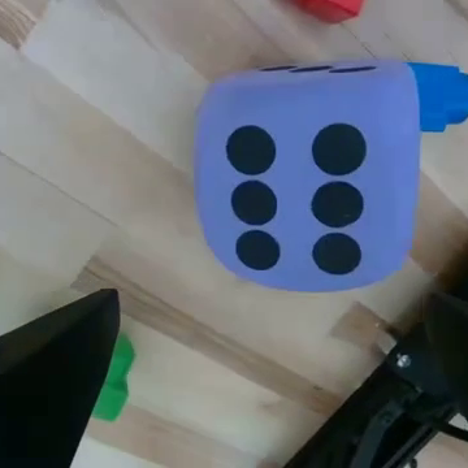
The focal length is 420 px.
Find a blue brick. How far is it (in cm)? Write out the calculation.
Position in the image: (443, 95)
Edges: (440, 65), (452, 124)
Apparent span = √((452 - 440)² + (124 - 65)²) = 60 px
Actual span ≈ 3.2 cm
Distance from the camera = focal length · actual span / apparent span = 420 · 3.2 / 60 = 22.4 cm
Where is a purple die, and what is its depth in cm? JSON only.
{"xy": [307, 176], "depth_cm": 14.2}
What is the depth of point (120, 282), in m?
0.237
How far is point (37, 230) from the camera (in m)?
0.215
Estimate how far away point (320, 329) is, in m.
0.284
